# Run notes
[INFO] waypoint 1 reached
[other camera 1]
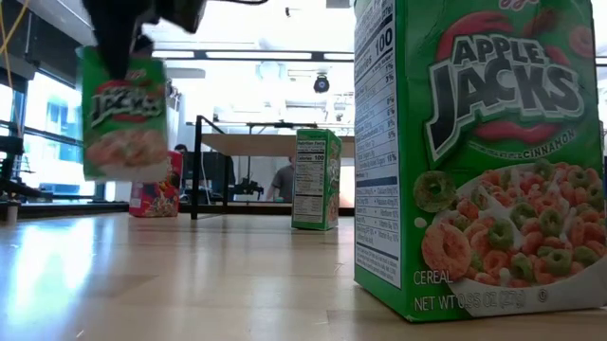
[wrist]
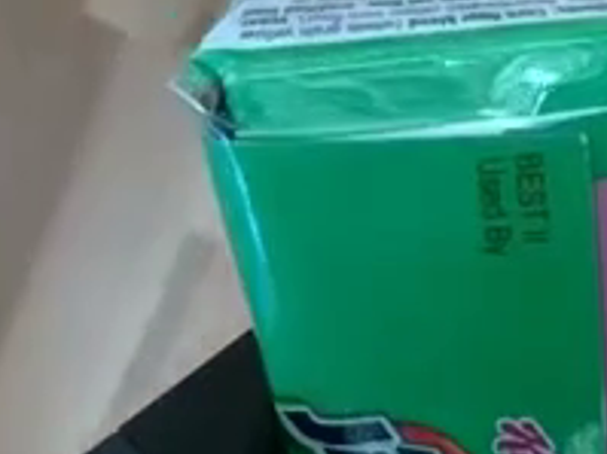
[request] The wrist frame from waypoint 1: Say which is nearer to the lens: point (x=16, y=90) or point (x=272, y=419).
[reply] point (x=272, y=419)
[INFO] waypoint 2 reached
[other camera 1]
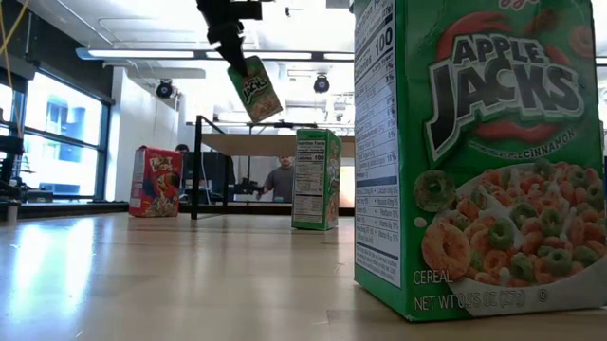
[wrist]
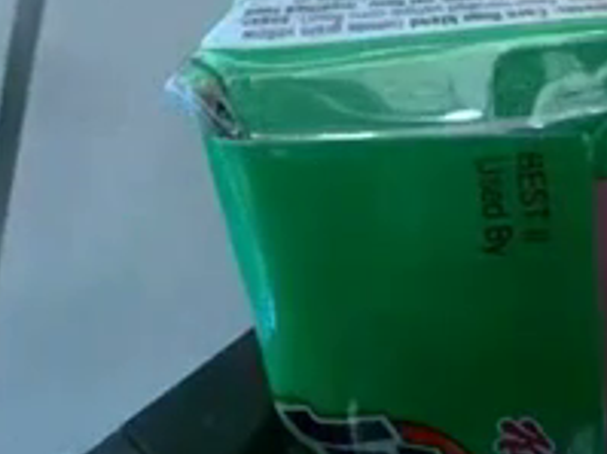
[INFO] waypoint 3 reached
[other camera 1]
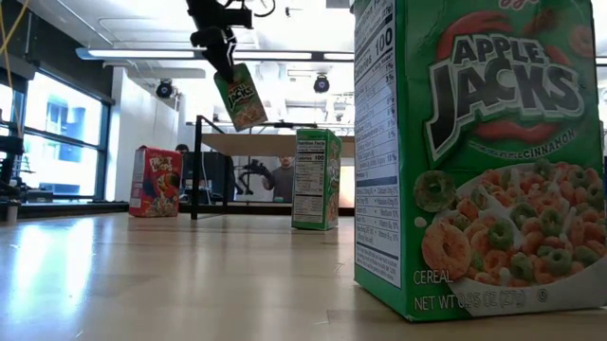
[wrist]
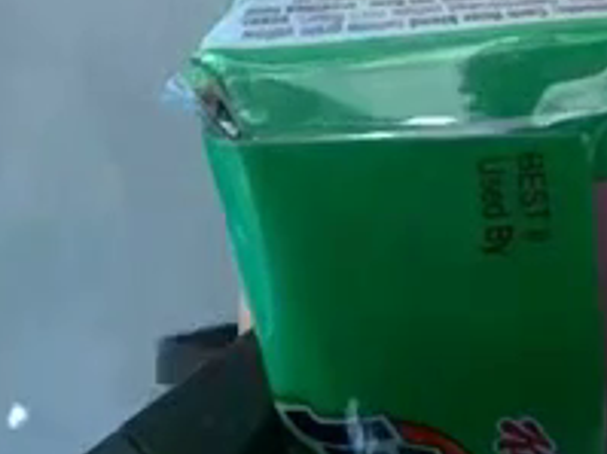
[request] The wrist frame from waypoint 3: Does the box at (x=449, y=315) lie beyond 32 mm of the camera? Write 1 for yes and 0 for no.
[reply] 1
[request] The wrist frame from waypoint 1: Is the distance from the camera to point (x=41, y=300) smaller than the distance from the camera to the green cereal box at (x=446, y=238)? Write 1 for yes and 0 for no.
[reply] 0
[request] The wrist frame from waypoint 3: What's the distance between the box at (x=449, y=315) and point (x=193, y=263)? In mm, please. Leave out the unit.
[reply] 1446
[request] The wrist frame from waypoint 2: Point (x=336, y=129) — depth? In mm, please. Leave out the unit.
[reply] 69
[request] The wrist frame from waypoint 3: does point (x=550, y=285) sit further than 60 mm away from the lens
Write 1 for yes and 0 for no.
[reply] 1
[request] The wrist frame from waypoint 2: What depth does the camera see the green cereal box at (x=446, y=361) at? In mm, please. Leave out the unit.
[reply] 74
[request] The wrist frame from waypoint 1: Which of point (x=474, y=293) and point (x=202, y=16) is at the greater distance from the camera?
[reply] point (x=202, y=16)
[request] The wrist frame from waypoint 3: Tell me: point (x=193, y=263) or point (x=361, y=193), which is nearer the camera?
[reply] point (x=361, y=193)
